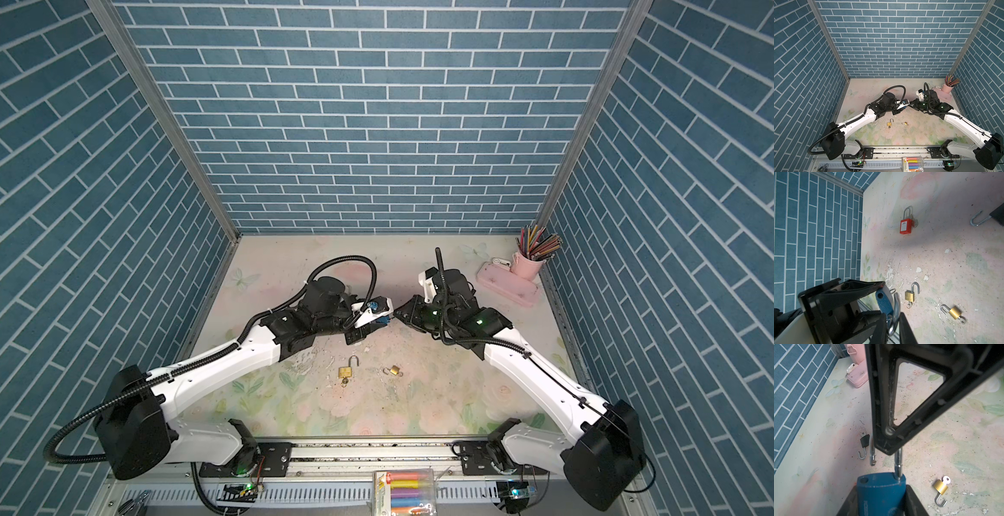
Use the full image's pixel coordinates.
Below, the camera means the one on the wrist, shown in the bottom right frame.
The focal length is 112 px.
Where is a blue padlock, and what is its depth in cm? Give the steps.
Position in the image: (879, 490)
Opposite edges: (857, 494), (904, 494)
Span in pixels = 904 − 857 = 47 px
True span ≈ 3.5 cm
Depth = focal length × true span ÷ span in pixels = 112 × 3.5 ÷ 47 = 8.3 cm
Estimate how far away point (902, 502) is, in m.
0.084
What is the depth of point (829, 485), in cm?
32.5
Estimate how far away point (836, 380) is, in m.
0.561
